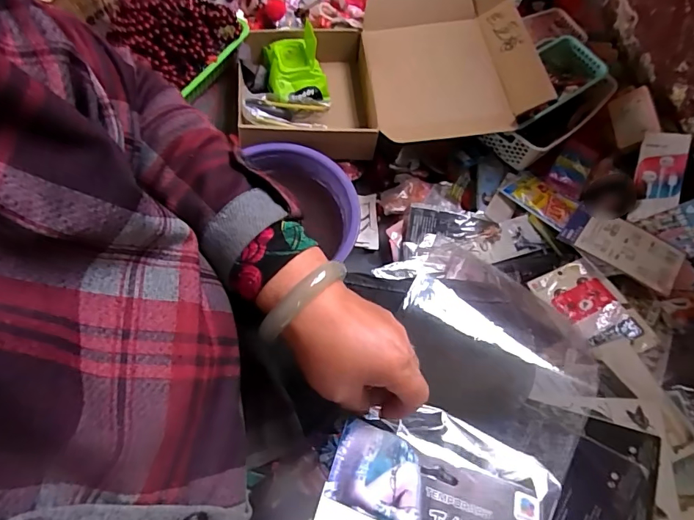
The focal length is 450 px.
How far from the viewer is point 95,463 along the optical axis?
0.590ft

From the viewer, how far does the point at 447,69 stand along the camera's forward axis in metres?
1.012

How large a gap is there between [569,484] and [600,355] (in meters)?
0.203

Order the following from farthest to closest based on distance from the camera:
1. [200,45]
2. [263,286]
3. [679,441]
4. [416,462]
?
1. [200,45]
2. [679,441]
3. [416,462]
4. [263,286]

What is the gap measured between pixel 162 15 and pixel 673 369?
1.146 m

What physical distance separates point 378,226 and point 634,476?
21.85 inches

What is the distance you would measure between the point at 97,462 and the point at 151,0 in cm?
102.6

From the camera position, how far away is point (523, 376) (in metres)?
0.367

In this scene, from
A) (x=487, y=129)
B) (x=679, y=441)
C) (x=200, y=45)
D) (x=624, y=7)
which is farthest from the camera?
(x=624, y=7)

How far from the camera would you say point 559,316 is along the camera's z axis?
0.758 metres

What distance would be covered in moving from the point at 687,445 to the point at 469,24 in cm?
87.2

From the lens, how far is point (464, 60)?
982 mm

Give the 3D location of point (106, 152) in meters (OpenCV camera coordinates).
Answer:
(-0.101, -0.045, 0.187)

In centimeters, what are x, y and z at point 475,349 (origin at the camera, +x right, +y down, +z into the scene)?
(10.7, 7.4, 37.2)

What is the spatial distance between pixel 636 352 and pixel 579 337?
8.2 centimetres

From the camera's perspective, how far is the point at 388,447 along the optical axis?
1.062 ft

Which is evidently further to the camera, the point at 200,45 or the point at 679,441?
the point at 200,45

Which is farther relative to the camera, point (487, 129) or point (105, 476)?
point (487, 129)

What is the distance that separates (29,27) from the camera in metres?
0.198

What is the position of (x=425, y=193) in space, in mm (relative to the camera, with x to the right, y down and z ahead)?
(154, -131, 871)

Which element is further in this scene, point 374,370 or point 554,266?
point 554,266

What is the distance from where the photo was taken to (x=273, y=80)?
0.951m

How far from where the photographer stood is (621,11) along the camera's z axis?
1050 mm
